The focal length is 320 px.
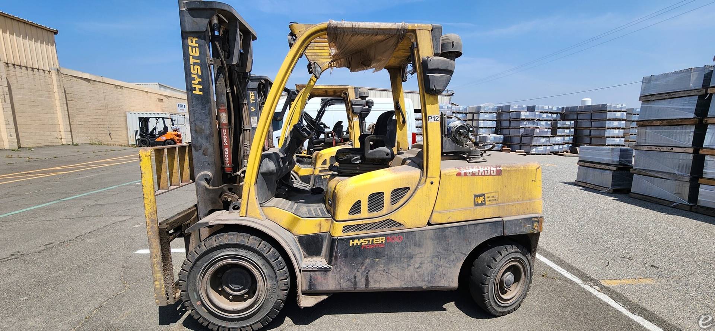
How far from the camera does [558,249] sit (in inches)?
193

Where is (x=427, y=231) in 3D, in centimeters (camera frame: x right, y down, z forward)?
(65, 61, 297)

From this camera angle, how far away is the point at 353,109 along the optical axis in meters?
7.44

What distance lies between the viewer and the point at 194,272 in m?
2.85

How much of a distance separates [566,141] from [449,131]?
2003 centimetres

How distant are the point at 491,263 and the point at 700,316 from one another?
2.15 metres

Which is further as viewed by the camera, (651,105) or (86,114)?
(86,114)

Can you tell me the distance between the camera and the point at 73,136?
23.9 meters

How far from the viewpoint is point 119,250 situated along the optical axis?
15.8 ft

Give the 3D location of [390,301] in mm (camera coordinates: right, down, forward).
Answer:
(354, 1477, 3445)

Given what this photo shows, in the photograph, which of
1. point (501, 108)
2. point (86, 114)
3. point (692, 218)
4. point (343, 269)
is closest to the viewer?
point (343, 269)

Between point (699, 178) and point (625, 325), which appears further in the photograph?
point (699, 178)

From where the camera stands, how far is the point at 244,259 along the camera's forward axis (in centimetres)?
284

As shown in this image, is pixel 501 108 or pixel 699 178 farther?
pixel 501 108

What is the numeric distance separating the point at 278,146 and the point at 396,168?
107 inches

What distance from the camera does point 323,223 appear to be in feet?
9.97

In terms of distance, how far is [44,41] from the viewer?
21.9 metres

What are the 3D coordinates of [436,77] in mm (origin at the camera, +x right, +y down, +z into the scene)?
(700, -777, 2816)

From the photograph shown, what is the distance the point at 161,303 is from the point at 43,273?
2.56 metres

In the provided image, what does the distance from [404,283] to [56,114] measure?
2969 cm

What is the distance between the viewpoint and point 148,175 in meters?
2.76

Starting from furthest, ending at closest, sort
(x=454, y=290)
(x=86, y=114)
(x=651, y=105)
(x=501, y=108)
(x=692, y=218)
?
1. (x=86, y=114)
2. (x=501, y=108)
3. (x=651, y=105)
4. (x=692, y=218)
5. (x=454, y=290)

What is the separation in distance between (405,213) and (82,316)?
335cm
